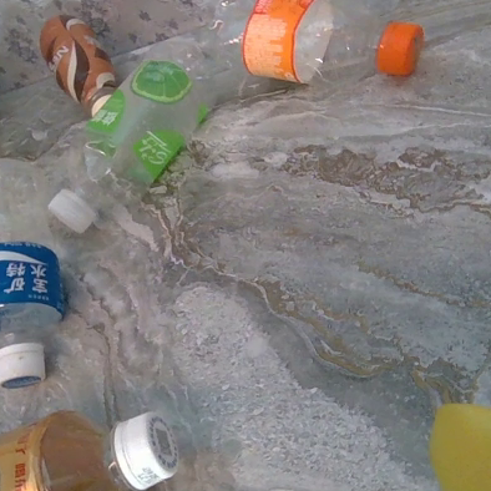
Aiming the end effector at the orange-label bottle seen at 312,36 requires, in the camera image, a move up.
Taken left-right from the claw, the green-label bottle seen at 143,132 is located 3.1 cm to the left.
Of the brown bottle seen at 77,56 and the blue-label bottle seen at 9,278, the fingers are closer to the blue-label bottle.
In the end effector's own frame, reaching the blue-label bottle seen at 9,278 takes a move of 11.4 cm to the left, 7.7 cm down and 20.4 cm forward.
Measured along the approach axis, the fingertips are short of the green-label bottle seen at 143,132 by 28.0 cm.
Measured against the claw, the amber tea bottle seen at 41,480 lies left.
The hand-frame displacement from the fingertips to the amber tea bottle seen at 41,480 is 6.3 cm to the left, 10.4 cm down and 7.5 cm forward.
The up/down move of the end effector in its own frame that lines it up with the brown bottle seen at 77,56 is 4.2 cm up.
